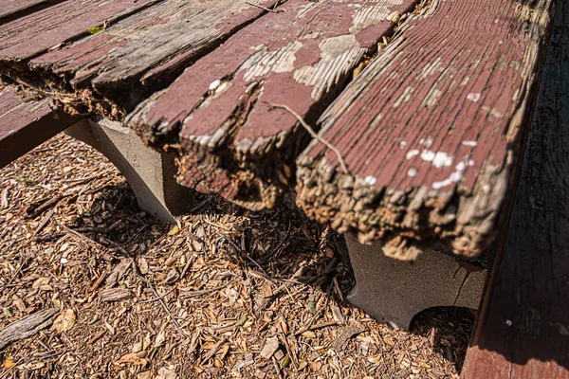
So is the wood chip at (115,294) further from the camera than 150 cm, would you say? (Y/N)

N

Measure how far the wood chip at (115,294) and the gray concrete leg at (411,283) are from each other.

Just about 45.9 cm.

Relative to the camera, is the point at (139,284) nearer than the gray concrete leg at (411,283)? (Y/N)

N

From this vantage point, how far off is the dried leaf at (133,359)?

About 78.4 cm.

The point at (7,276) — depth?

The point at (7,276) sits about 89.2 cm away.

